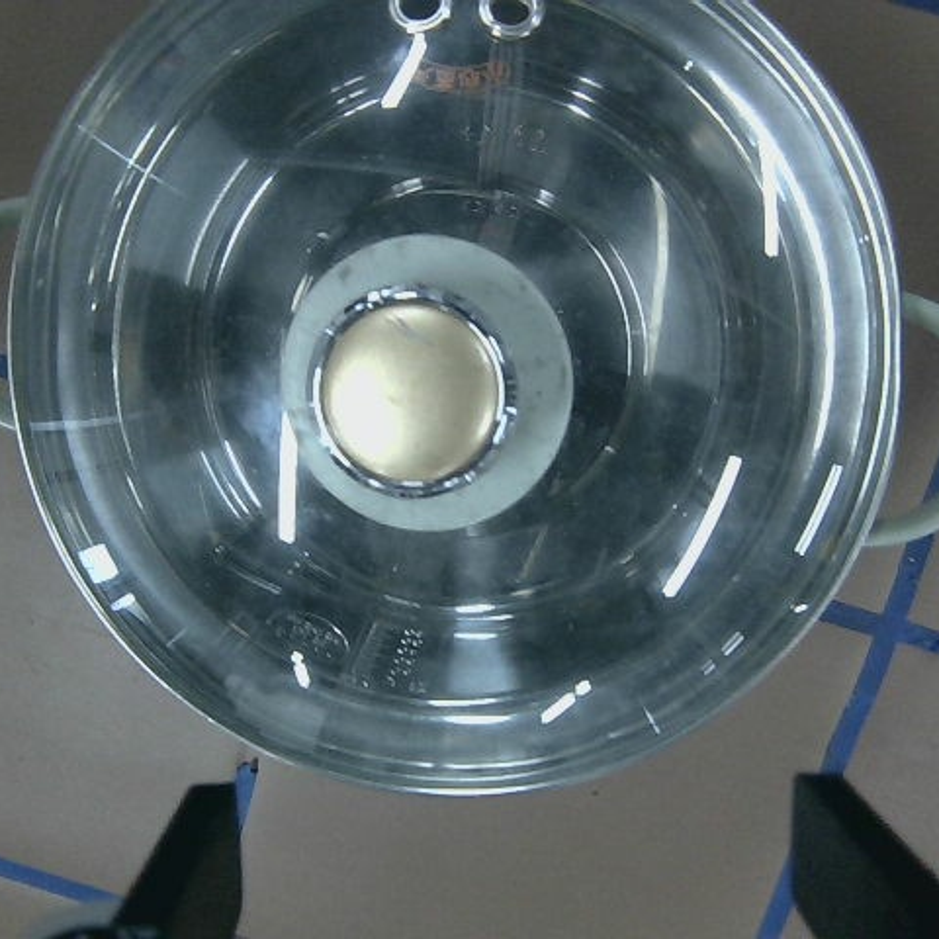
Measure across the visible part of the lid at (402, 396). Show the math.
True span: about 24.3 cm
Edges: (14, 396), (894, 396)
Apparent span = 894 - 14 = 880 px
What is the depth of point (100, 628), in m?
0.415
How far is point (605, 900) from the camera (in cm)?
40.9
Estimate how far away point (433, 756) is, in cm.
26.9
